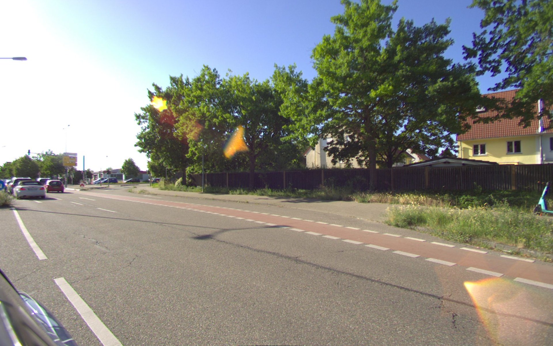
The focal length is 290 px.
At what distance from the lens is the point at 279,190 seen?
2475cm

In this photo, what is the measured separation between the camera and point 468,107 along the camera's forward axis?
45.3 ft

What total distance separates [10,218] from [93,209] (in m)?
3.55

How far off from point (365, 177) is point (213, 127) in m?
12.5

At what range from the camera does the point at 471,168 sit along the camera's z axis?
623 inches

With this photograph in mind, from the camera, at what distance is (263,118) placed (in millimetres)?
22069

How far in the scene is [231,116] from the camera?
21588 mm

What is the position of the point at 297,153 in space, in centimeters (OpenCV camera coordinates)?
(198, -141, 2274)

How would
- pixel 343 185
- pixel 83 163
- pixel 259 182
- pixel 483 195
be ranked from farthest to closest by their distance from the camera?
pixel 83 163 > pixel 259 182 > pixel 343 185 > pixel 483 195

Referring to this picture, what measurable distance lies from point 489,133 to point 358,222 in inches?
1048

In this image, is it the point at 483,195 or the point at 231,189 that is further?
the point at 231,189

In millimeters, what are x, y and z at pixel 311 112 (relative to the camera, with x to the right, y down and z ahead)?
(2209, -3256, 16024)

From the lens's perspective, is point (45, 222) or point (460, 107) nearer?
point (45, 222)

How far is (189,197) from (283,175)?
8.38 m

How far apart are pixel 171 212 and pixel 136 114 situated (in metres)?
24.3

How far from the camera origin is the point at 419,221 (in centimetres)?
936

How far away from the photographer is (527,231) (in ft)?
21.2

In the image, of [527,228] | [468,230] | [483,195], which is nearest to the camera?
[527,228]

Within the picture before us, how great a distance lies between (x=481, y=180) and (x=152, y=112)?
30015mm

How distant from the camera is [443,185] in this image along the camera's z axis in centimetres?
1667

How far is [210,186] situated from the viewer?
33049 mm

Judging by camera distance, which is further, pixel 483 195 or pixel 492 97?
pixel 483 195

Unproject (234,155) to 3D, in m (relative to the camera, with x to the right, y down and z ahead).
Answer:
(-4.12, -1.75, 31.85)
